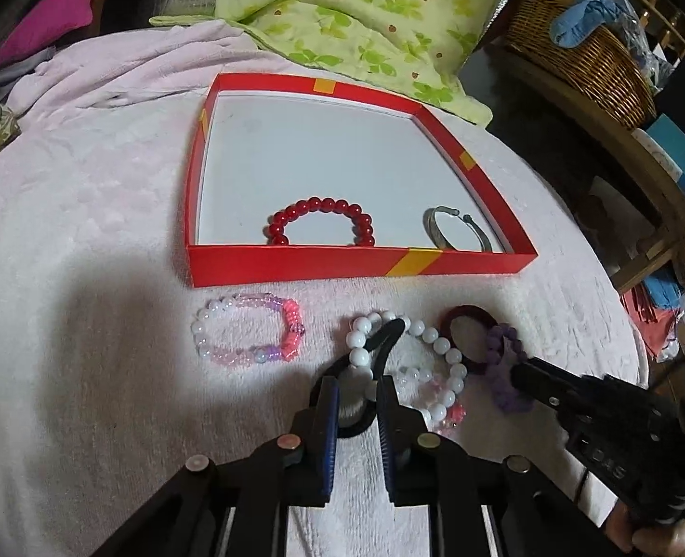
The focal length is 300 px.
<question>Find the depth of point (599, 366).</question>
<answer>From the viewpoint of this photo, point (599, 366) is 22.2 cm away.</answer>
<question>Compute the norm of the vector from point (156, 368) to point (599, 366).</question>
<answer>As the crow flies, point (156, 368) to point (599, 366) is 38.8 cm.</answer>
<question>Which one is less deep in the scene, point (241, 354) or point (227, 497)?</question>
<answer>From the camera's viewpoint, the closer of point (241, 354) and point (227, 497) is point (227, 497).</answer>
